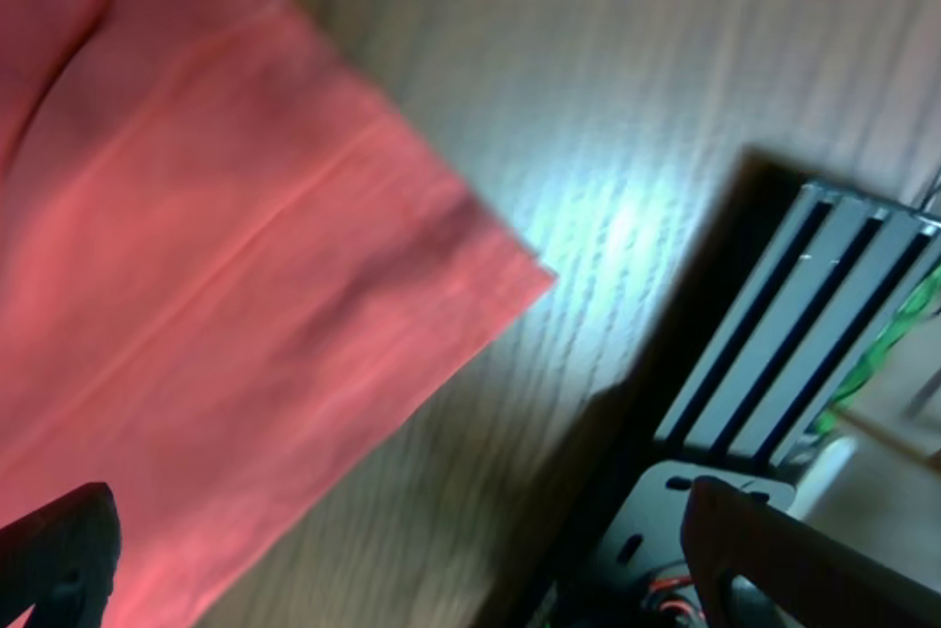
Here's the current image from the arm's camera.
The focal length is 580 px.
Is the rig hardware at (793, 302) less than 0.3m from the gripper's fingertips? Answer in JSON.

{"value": true}

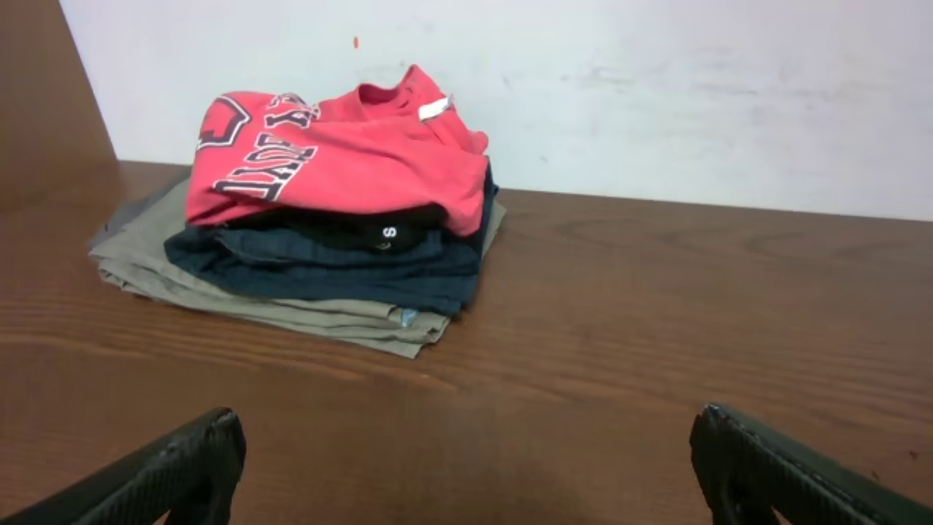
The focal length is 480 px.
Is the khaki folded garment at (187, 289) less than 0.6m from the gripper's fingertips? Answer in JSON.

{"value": true}

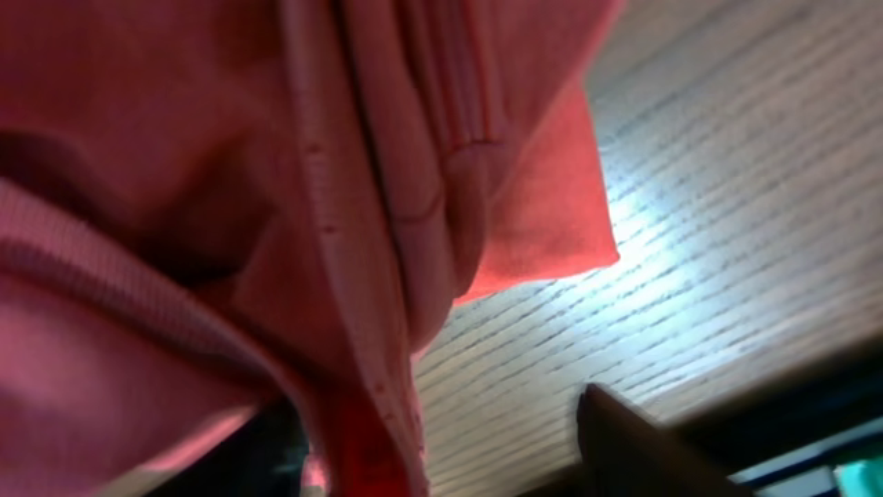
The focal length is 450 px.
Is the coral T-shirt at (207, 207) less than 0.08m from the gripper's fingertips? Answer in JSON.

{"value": true}

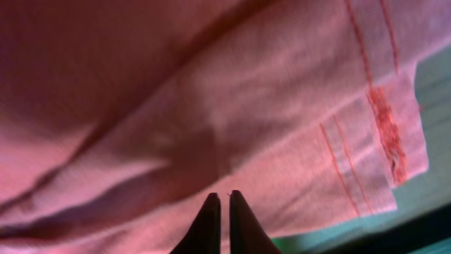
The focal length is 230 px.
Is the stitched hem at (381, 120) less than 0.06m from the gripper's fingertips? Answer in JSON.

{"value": false}

